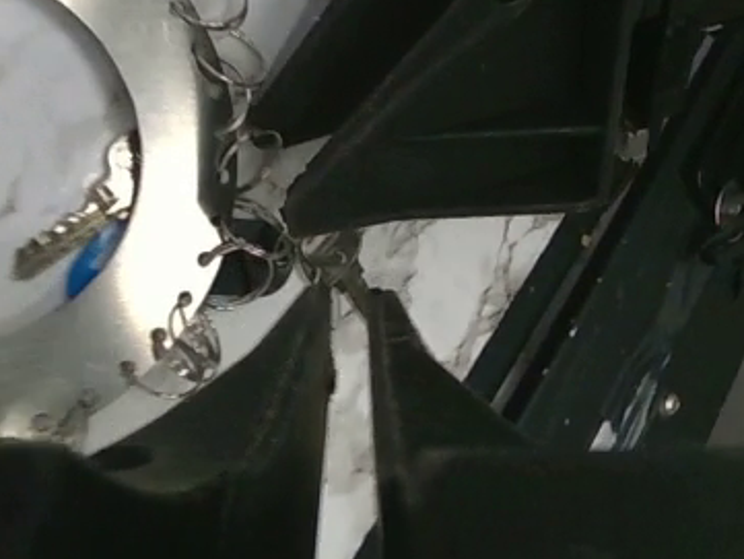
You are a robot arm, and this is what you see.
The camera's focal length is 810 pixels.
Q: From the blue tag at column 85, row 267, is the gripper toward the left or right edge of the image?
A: Right
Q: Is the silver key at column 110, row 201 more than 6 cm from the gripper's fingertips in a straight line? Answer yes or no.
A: Yes
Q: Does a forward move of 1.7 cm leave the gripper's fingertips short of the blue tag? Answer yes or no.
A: Yes
